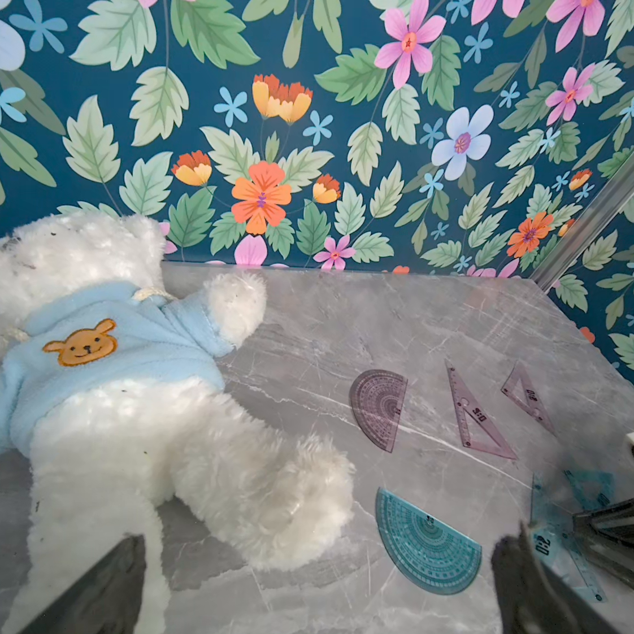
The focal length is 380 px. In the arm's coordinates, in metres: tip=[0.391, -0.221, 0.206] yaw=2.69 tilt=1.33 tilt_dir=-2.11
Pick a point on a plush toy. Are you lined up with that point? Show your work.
Plush toy: pixel (101, 394)
Spot straight below the gripper: below the image
Gap right in the image ≈ -0.102 m
Gap up in the image ≈ 0.106 m
Image right, in the arm's axes = (cos(yaw), sin(yaw)) = (cos(2.69), sin(2.69)) = (-0.900, 0.436)
Image up, in the arm's axes = (-sin(yaw), cos(yaw)) = (-0.436, -0.900)
Move = gap right * image right + gap up * image up = -0.102 * (-0.900, 0.436) + 0.106 * (-0.436, -0.900) = (0.046, -0.140) m
Target = tip + move = (0.391, -0.221) + (0.046, -0.140) = (0.437, -0.361) m
Distance to move = sqrt(0.046^2 + (-0.140)^2) = 0.147 m
Lined up (within 0.02 m)? 0.147 >= 0.02, so no
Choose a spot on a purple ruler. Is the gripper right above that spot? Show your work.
Purple ruler: pixel (467, 408)
Spot straight below the gripper: below the image
Gap right in the image ≈ 0.233 m
Gap up in the image ≈ 0.240 m
Image right, in the arm's axes = (cos(yaw), sin(yaw)) = (cos(2.69), sin(2.69)) = (-0.900, 0.436)
Image up, in the arm's axes = (-sin(yaw), cos(yaw)) = (-0.436, -0.900)
Move = gap right * image right + gap up * image up = 0.233 * (-0.900, 0.436) + 0.240 * (-0.436, -0.900) = (-0.314, -0.114) m
Target = tip + move = (0.391, -0.221) + (-0.314, -0.114) = (0.077, -0.335) m
Distance to move = sqrt((-0.314)^2 + (-0.114)^2) = 0.334 m
Lined up (within 0.02 m)? 0.334 >= 0.02, so no
